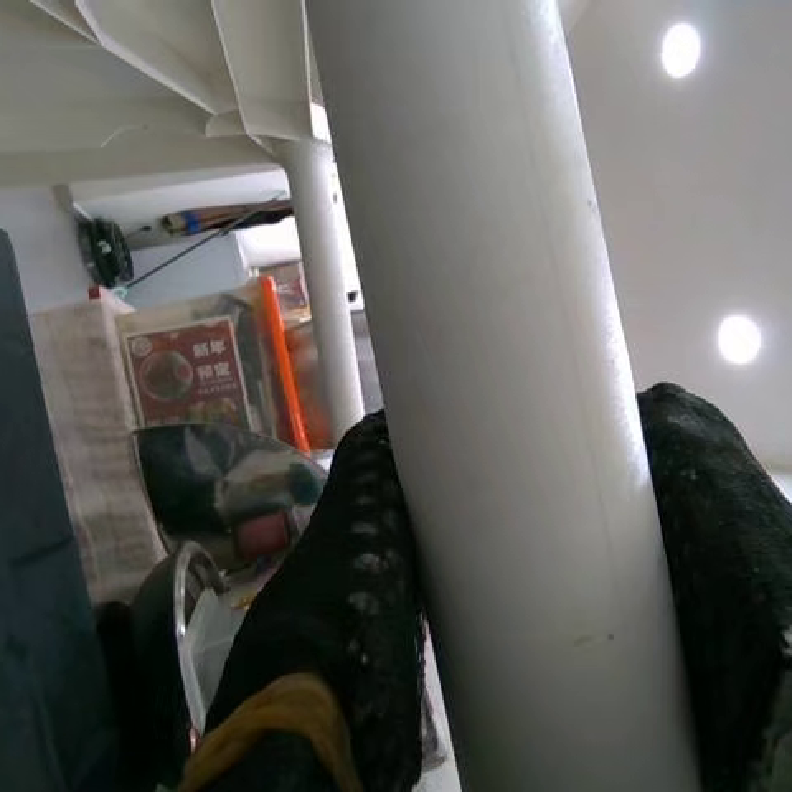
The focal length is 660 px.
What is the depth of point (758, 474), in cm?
6.9
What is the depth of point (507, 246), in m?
0.067
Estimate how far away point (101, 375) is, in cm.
102.8
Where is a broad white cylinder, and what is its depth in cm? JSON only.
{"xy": [504, 362], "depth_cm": 6.7}
